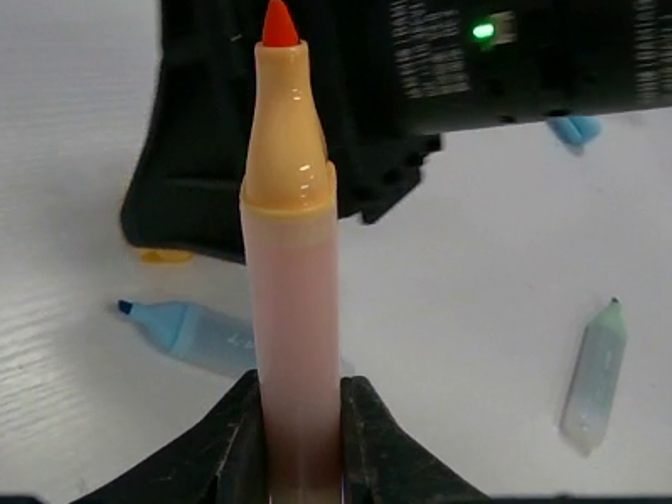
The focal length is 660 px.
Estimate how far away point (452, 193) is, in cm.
38.5
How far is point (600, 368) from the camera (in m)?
0.363
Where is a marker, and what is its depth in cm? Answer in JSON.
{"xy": [292, 324], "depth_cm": 10.2}
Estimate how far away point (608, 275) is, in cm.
42.0
